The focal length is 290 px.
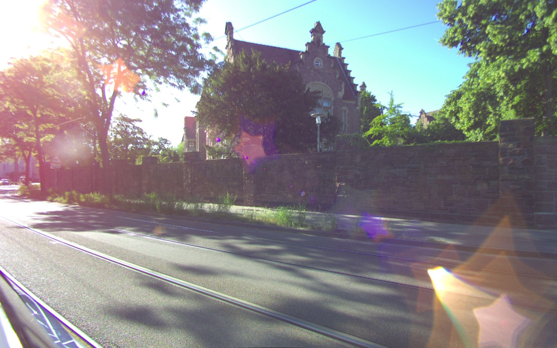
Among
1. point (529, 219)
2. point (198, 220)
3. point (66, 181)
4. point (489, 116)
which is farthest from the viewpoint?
point (66, 181)

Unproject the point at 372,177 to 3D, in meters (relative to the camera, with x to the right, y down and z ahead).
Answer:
(3.38, 0.14, 9.89)

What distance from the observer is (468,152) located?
820 centimetres

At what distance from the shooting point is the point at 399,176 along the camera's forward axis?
9338mm

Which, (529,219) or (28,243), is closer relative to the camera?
(28,243)

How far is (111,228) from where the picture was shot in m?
9.23

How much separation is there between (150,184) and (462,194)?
17.2 metres

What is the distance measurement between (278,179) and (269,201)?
3.45ft

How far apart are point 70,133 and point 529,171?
43.3m

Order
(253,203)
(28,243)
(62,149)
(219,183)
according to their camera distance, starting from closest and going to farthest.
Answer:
(28,243) < (253,203) < (219,183) < (62,149)

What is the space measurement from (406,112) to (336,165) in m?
41.1

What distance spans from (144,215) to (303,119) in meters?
10.2

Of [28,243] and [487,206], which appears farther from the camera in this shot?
[487,206]

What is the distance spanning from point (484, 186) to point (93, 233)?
11028 millimetres

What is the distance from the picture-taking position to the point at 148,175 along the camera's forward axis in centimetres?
1922

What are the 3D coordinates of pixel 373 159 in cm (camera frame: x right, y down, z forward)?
(338, -43, 988)

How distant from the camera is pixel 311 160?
11.4 meters

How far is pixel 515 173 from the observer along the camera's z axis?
7473 millimetres

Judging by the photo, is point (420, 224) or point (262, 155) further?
point (262, 155)

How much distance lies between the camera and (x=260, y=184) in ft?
43.1

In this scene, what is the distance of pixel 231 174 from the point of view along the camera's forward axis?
1427 centimetres

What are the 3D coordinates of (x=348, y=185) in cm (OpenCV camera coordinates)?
(266, 44, 1034)

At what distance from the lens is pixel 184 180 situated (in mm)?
16520
